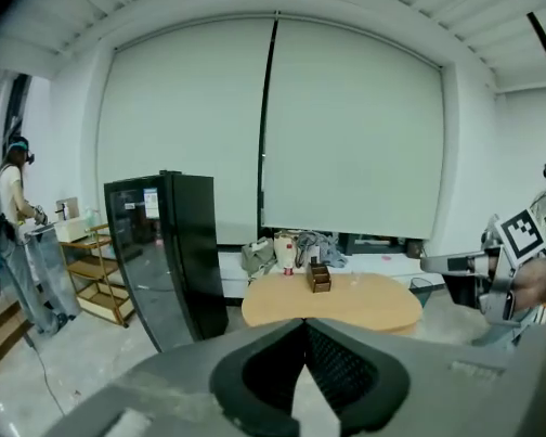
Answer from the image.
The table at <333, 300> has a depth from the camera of 0.735 m.
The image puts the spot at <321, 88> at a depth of 1.158 m.
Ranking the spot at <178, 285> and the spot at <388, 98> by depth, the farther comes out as the spot at <388, 98>.
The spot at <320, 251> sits 1.094 m from the camera.
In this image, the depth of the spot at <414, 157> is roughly 1.171 m.
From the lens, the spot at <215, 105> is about 1.195 m away.
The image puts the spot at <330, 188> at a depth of 1.326 m.
